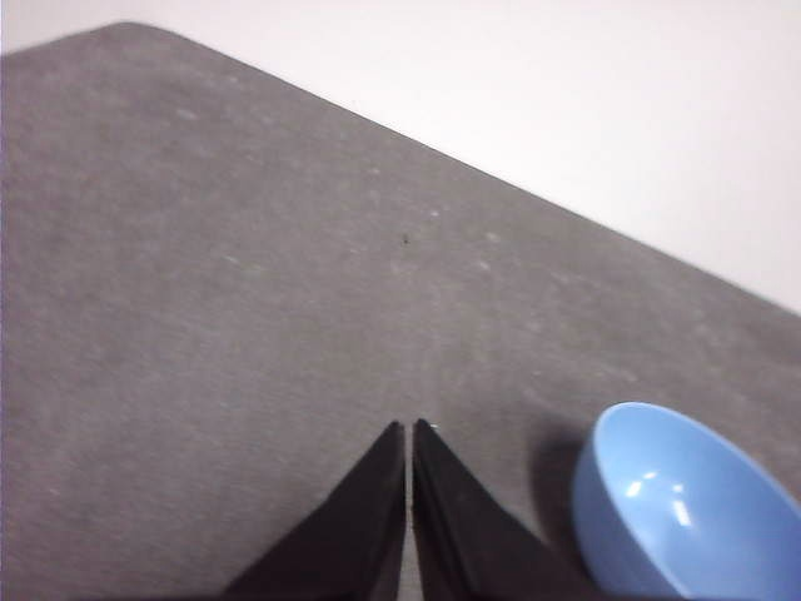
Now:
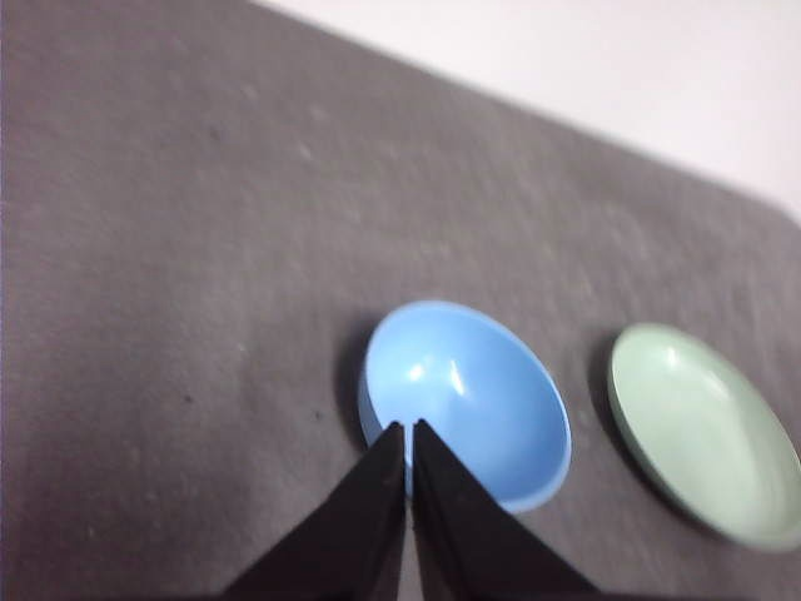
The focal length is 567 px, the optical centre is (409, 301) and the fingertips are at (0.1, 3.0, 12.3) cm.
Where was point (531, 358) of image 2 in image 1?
[775, 488]
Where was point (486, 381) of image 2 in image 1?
[719, 514]
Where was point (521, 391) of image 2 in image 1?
[768, 530]
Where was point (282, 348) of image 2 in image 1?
[474, 435]
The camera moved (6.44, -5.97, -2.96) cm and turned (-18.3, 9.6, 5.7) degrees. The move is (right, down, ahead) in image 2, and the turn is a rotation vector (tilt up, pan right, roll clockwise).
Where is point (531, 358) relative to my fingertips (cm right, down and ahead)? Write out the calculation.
In image 1: (775, 488)
Lens distortion: small
Without the rotation = (775, 488) rotated by (18.3, -9.6, -5.7) degrees = (647, 265)
Disparity in x = 647 - 531 = 116 px
Pixels from centre = 647 - 409 = 238 px
Depth = (focal length * move right - pixels from centre * move ahead) / disparity = (567 * 6.44 - 238 * (-2.96)) / 116 = (3651.48 - (-704.48)) / 116 = 4355.96 / 116 = 37.6 cm
Right of the camera = (x - centre x) * depth / focal length = (531 - 409) * 37.6 / 567 = 8.1 cm
Down from the camera = (y - centre y) * depth / focal length = (358 - 301) * 37.6 / 567 = 3.8 cm
Offset = (right, down, depth) - fingertips = (8.1, 3.8, 37.6) - (0.1, 3.0, 12.3) = (8.0, 0.8, 25.3) cm
If I closed now, would that point be between the fingertips? no
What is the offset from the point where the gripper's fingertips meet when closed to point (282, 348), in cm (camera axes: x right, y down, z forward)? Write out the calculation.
In image 1: (474, 435)
Lens distortion: small
Without the rotation = (474, 435) rotated by (18.3, -9.6, -5.7) degrees = (381, 249)
Disparity in x = 381 - 282 = 99 px
Pixels from centre = 381 - 409 = -28 px
Depth = (focal length * move right - pixels from centre * move ahead) / disparity = (567 * 6.44 - (-28) * (-2.96)) / 99 = (3651.48 - 82.88) / 99 = 3568.6 / 99 = 36.0 cm
Right of the camera = (x - centre x) * depth / focal length = (282 - 409) * 36.0 / 567 = -8.1 cm
Down from the camera = (y - centre y) * depth / focal length = (348 - 301) * 36.0 / 567 = 3.0 cm
Offset = (right, down, depth) - fingertips = (-8.1, 3.0, 36.0) - (0.1, 3.0, 12.3) = (-8.2, 0.0, 23.7) cm
If I closed now, would that point be between the fingertips? no
